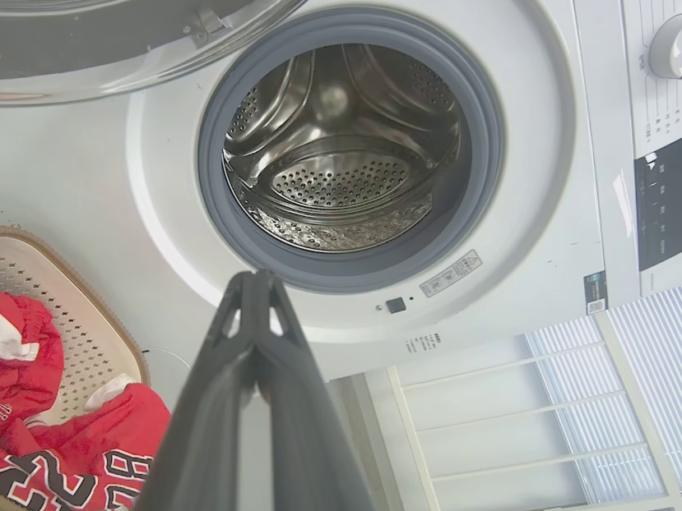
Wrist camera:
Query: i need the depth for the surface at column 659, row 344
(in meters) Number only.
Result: 1.83
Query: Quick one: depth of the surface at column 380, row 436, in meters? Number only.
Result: 2.14
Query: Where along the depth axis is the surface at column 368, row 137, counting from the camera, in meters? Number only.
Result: 0.83
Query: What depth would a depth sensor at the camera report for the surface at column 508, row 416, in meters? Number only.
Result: 1.96
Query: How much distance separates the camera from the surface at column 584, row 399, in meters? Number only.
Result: 1.88
